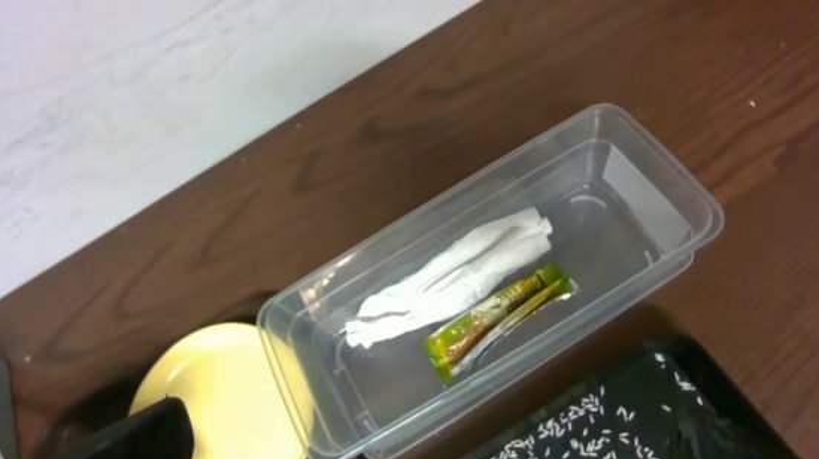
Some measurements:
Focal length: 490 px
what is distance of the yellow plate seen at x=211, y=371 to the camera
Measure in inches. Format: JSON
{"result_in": 18.4}
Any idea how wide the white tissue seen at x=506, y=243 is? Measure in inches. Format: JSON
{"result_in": 2.1}
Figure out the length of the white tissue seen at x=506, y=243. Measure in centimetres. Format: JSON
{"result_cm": 20.0}
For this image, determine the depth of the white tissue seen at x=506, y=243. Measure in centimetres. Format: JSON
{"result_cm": 41.9}
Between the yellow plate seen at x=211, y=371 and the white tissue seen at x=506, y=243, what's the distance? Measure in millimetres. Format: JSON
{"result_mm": 307}
